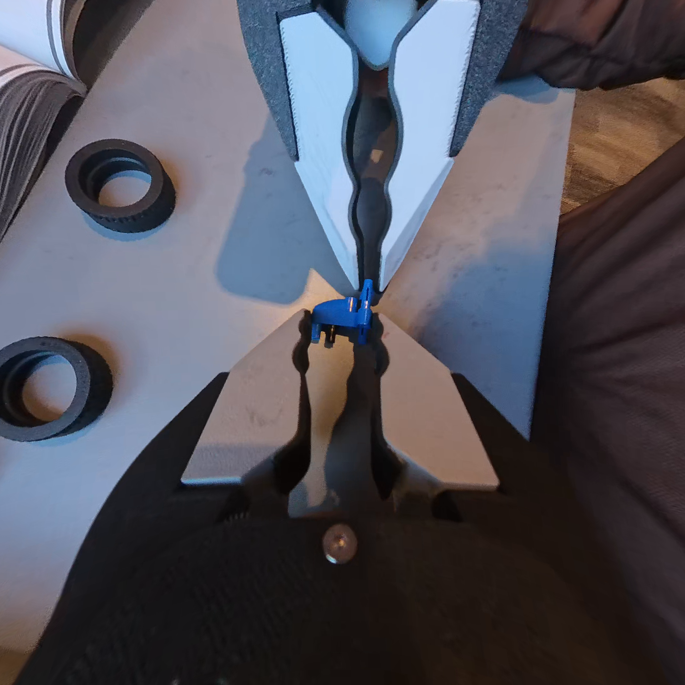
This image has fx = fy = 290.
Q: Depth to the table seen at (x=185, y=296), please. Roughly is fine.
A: 0.15 m.
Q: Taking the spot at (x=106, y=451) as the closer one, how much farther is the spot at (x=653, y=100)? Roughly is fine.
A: 1.10 m.
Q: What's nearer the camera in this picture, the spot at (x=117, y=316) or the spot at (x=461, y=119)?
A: The spot at (x=461, y=119).
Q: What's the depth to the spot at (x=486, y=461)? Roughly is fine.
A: 0.07 m.
